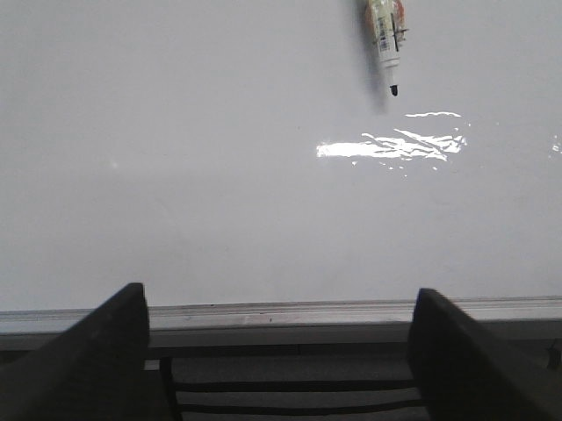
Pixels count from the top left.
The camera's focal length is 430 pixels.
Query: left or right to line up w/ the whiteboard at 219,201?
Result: left
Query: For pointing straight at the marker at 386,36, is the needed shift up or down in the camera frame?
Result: up
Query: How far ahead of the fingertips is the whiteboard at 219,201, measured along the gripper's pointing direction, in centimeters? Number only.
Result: 22.7
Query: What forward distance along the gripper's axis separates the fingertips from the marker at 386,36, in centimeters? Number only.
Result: 24.0
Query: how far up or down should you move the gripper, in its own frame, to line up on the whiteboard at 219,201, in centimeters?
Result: 5.6 down
